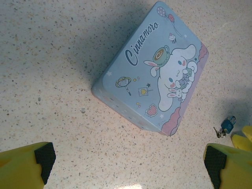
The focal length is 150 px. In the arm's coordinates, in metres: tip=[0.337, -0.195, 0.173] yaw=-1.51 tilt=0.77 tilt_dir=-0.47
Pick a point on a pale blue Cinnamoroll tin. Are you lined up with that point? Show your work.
Pale blue Cinnamoroll tin: at (157, 71)
Where the gripper would land if lowered vertically: (82, 132)
Error right in the picture ≈ 0.087 m
Error up in the picture ≈ 0.088 m
Picture right, in the arm's axes = (cos(yaw), sin(yaw)) = (cos(-1.51), sin(-1.51)) = (0.061, -0.998)
Picture up, in the arm's axes = (-sin(yaw), cos(yaw)) = (0.998, 0.061)
Move = error right × picture right + error up × picture up = 0.087 × (0.061, -0.998) + 0.088 × (0.998, 0.061) = (0.093, -0.081) m
Target = tip + move = (0.337, -0.195) + (0.093, -0.081) = (0.430, -0.276) m
Distance to move = √(0.093² + (-0.081)²) = 0.123 m
Lined up (within 0.02 m)? 0.123 ≥ 0.02, so no
